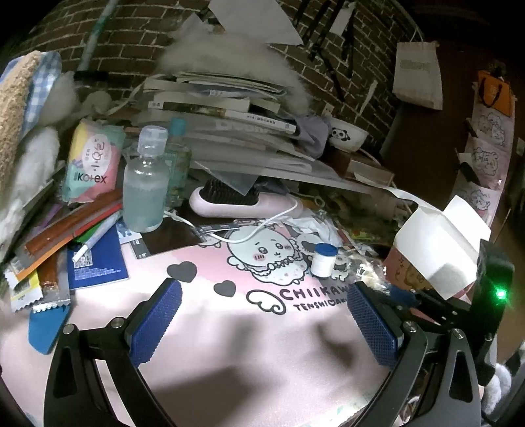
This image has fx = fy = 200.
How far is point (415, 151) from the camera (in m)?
0.604
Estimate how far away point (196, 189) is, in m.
0.248
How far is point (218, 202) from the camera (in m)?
0.249
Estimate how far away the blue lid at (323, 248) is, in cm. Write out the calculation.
Real size ≈ 3.0 cm
Opposite edges: (314, 246), (337, 252)
Size in the image = √((337 - 314)² + (252 - 246)²) = 24 px
Distance from the camera = focal length × real size / size in the image = 200 × 3.0 / 24 = 25.0 cm
